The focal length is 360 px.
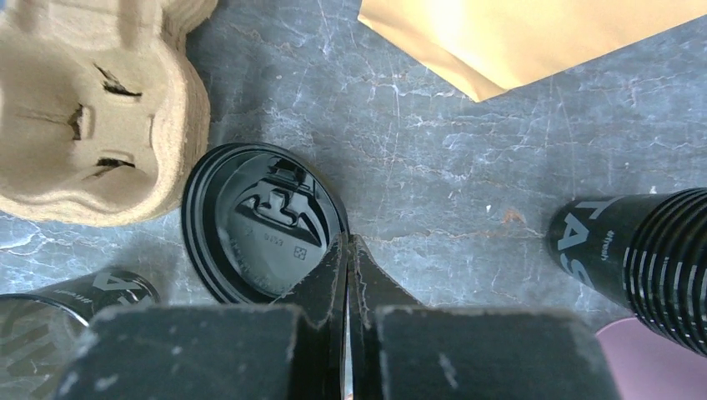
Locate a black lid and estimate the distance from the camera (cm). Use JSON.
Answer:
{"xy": [258, 221], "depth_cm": 17.8}

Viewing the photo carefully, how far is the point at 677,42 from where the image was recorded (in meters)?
0.287

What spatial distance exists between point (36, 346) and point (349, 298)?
0.195m

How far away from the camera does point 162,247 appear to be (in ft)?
0.871

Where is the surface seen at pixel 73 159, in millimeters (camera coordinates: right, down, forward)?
(-168, -25, 216)

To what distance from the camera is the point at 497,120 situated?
0.279 meters

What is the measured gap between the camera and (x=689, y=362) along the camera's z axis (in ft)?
0.809

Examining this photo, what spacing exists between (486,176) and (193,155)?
21.1 cm

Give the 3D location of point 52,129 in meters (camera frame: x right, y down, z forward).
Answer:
(-0.170, -0.041, 0.202)

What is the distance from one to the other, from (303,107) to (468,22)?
0.415 ft

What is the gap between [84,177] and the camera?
201 millimetres

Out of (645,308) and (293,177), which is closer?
(293,177)

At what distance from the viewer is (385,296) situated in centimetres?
8.4

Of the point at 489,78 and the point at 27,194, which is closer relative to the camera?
the point at 27,194

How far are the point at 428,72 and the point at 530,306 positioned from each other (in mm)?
211

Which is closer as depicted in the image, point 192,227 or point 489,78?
point 192,227

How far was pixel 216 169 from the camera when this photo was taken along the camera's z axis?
171 millimetres

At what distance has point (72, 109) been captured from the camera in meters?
0.211
